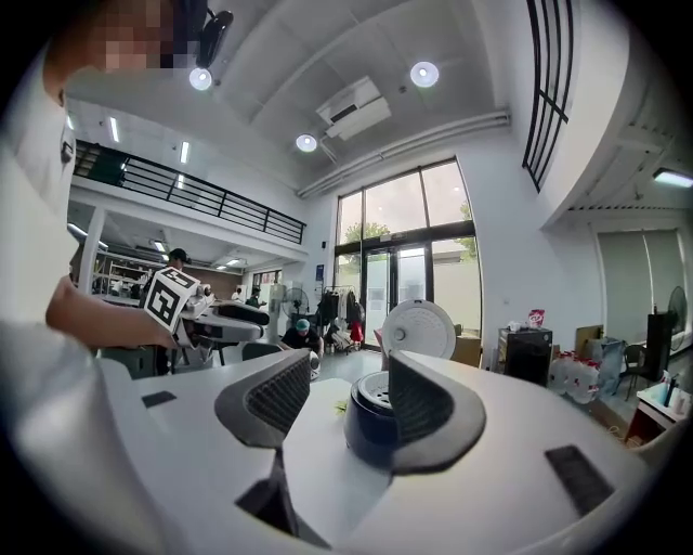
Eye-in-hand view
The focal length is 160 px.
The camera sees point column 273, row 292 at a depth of 5.01 m.
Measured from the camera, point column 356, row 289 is 4.07 m away.
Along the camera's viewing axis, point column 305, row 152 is 4.29 m out.
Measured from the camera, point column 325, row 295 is 3.95 m away.
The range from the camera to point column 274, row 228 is 4.44 m.
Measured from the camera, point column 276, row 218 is 4.43 m away.
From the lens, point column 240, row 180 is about 3.67 m away.
